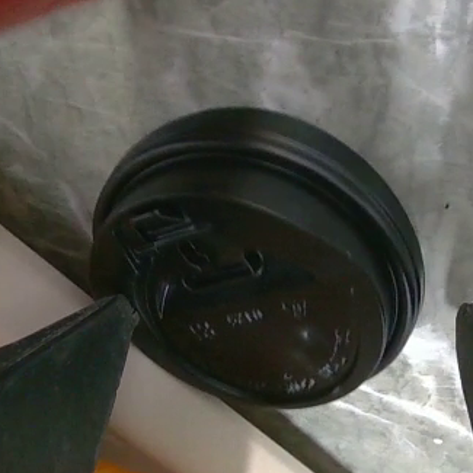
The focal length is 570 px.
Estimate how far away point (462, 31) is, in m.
0.116
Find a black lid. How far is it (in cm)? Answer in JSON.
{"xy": [258, 278], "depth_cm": 13.4}
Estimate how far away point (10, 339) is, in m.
0.147
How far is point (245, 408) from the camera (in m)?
0.203
